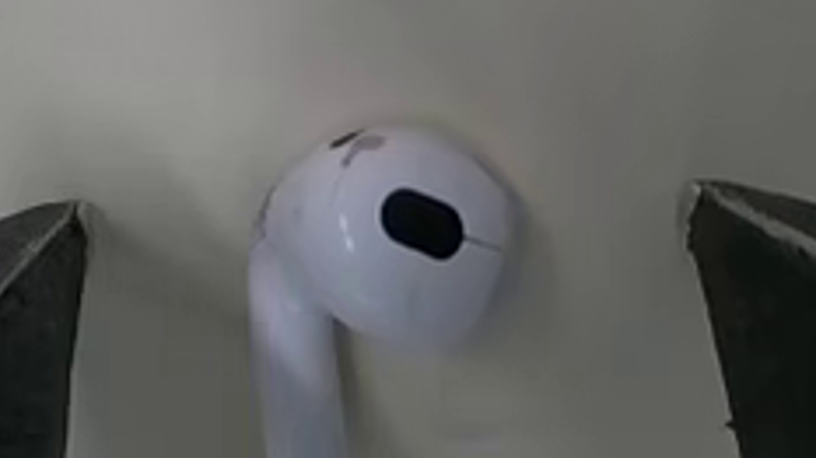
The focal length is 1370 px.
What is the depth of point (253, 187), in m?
0.103
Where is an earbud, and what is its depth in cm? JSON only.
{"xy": [383, 239], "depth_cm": 9.8}
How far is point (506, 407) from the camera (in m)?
0.105
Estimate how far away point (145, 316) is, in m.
0.106
